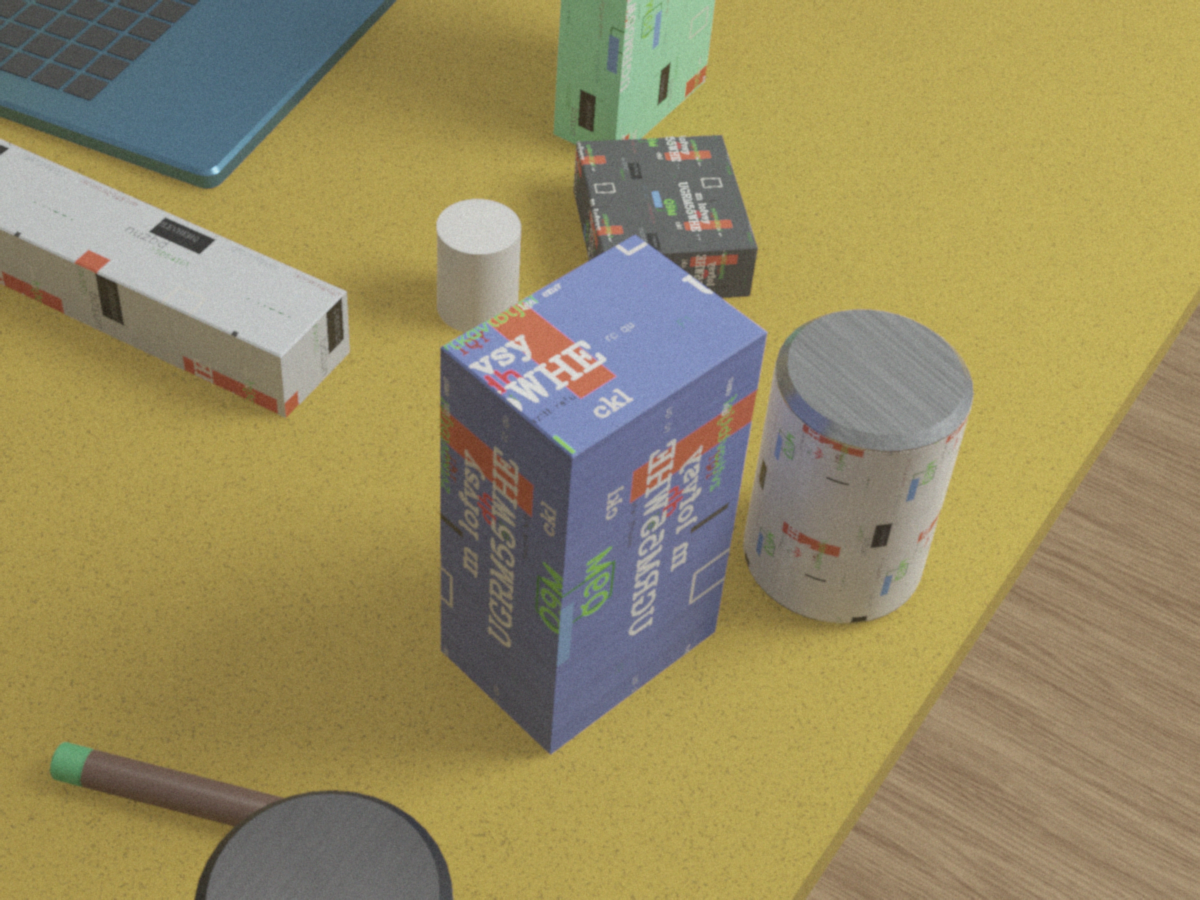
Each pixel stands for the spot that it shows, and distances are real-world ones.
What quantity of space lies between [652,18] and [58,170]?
0.946 ft

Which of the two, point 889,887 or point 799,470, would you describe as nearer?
point 799,470

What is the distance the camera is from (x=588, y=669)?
68.1 centimetres

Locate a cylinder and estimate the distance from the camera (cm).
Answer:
(476, 262), 82.3 cm

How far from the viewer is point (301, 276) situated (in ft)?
2.68

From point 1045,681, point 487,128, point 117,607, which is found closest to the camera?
point 117,607

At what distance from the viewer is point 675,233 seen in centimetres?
86.2

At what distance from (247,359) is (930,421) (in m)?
0.29

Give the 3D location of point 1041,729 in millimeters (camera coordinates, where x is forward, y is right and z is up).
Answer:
(1553, 365, -231)

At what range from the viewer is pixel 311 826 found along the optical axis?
21.67 inches

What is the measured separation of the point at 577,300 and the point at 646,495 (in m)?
0.07

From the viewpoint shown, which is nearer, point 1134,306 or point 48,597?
point 48,597

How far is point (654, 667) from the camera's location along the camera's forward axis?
723 mm

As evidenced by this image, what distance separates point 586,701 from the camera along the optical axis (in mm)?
697

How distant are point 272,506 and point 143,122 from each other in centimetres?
25.3

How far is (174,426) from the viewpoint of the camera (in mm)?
804

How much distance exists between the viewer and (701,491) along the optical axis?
66.1 centimetres

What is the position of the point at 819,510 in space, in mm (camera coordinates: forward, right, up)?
(704, 82, -23)
